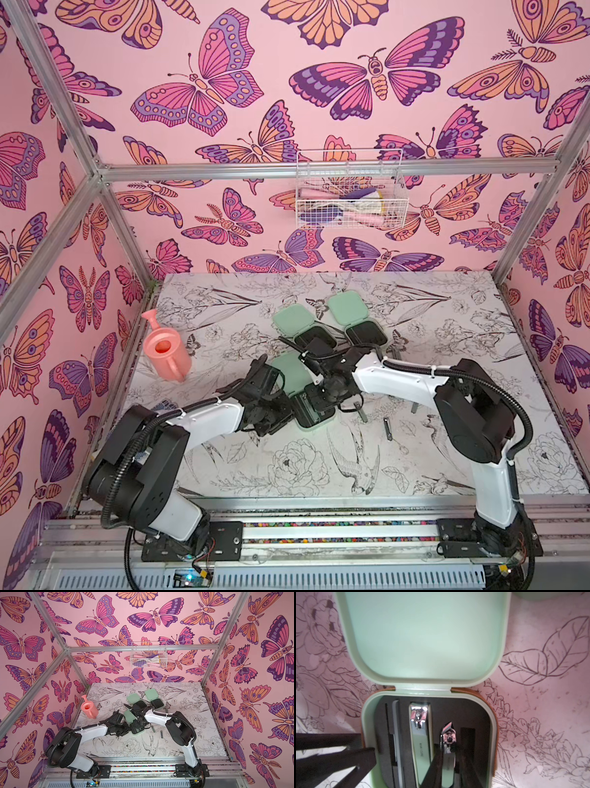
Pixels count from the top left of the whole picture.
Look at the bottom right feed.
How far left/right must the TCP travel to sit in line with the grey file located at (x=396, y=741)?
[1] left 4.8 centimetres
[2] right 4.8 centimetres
[1]
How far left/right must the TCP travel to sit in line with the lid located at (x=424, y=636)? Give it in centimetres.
left 1.8 centimetres
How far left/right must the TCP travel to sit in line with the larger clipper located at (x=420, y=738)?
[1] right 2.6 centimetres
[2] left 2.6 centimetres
[2]
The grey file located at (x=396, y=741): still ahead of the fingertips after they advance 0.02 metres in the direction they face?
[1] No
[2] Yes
[1]
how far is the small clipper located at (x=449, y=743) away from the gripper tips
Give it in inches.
0.5 inches
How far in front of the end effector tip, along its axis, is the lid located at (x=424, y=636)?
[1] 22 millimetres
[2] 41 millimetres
[1]
